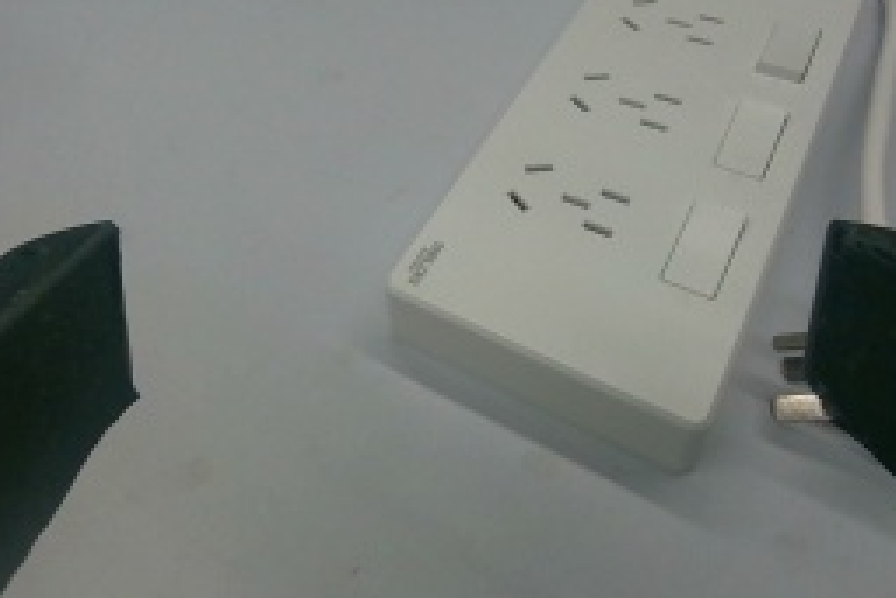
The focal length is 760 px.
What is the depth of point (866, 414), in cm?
8.6
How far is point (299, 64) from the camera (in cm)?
30.2
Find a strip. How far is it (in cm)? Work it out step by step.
Location: (635, 169)
Endpoints: (511, 105), (786, 209)
Size in pixels = sqrt((786 - 511)^2 + (209 - 105)^2) = 294 px
True size ≈ 8.3 cm
Distance from the camera = focal length * true size / size in pixels = 760 * 8.3 / 294 = 21.5 cm
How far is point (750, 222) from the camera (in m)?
0.200
